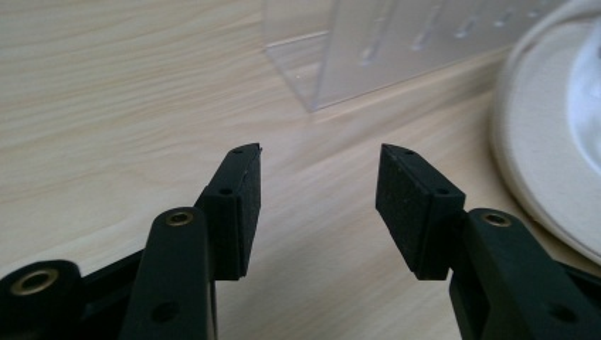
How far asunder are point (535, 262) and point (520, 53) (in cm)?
17.1

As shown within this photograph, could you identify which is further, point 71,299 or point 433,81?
point 433,81

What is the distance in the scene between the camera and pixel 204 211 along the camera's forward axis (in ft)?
0.251

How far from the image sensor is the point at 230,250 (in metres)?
0.080

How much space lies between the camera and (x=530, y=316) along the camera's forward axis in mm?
47

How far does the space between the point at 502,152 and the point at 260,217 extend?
137mm

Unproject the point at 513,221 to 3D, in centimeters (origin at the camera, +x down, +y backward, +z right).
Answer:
(1.2, -7.1, 4.9)

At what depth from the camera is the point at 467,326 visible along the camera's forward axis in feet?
0.219

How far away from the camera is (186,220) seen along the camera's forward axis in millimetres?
73

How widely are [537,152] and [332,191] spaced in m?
0.116

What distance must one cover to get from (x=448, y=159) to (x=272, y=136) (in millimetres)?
102

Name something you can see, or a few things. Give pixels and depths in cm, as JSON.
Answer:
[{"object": "rack", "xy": [396, 48], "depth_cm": 17.1}]

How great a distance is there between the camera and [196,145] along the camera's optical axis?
159mm

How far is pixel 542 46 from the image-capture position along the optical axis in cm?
17.9

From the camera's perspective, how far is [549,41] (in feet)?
0.590

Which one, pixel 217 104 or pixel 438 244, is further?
pixel 217 104

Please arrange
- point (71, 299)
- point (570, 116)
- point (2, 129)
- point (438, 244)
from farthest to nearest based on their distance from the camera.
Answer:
point (570, 116) > point (2, 129) > point (438, 244) > point (71, 299)

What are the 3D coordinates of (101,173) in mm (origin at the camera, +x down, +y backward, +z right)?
(2, -143, -93)
